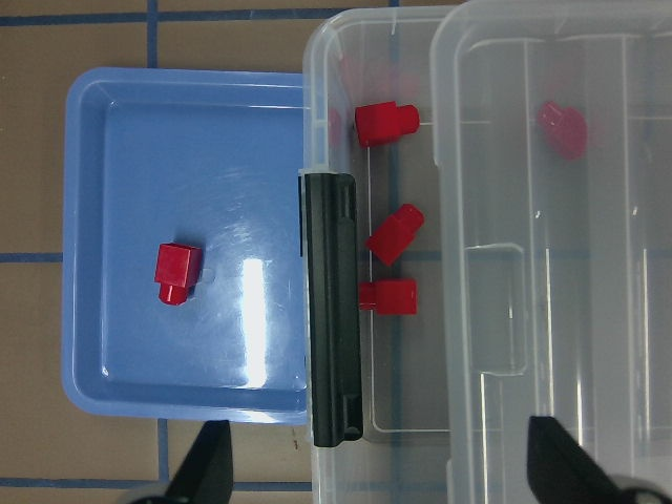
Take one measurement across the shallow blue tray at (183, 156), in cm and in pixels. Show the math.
Physical size ≈ 33.3 cm
Opposite edges: (183, 70), (183, 417)
Size in pixels = 417 - 70 = 347 px
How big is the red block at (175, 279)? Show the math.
Physical size ≈ 5.9 cm
Opposite edges: (172, 305), (181, 244)
Size in pixels = √((181 - 172)² + (305 - 244)²) = 62 px
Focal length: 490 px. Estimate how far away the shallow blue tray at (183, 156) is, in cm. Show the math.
Depth = focal length · physical size / size in pixels = 490 · 33.3 / 347 = 47.0 cm
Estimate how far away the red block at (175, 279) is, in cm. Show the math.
Depth = focal length · physical size / size in pixels = 490 · 5.9 / 62 = 46.6 cm
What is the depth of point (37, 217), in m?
0.495
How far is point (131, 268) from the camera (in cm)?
49.3
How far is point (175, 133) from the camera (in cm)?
48.5
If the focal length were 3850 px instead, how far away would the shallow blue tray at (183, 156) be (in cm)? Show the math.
Depth = focal length · physical size / size in pixels = 3850 · 33.3 / 347 = 369.5 cm
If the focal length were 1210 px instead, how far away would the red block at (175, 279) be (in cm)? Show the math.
Depth = focal length · physical size / size in pixels = 1210 · 5.9 / 62 = 115.1 cm
